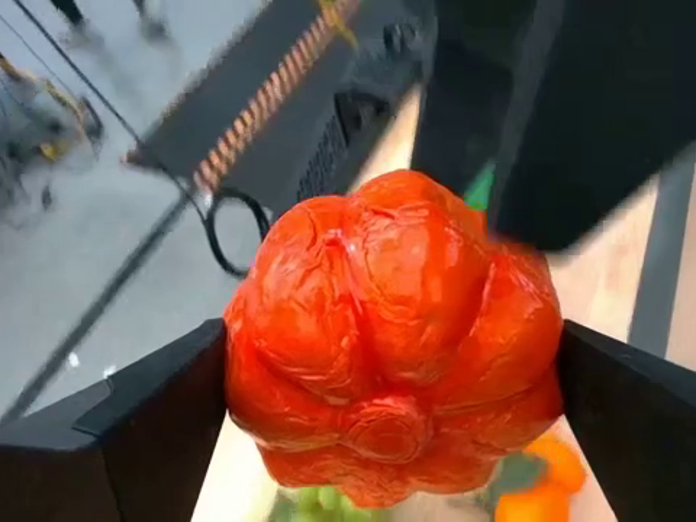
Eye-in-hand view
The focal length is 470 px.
[request] Up or down, and how much, to bring the fingers in line with the orange-red fruit at pixel (395, 316) in the wrist camera picture? A rough figure will do.
[reply] Up by 21 mm
[request] Distance of the orange-red fruit at pixel (395, 316) from the lens? A rough figure will do.
[reply] 78 mm
[request] Side offset from my fingertips to the orange-red fruit at pixel (395, 316)? A rough figure will do.
[reply] Left by 3 mm
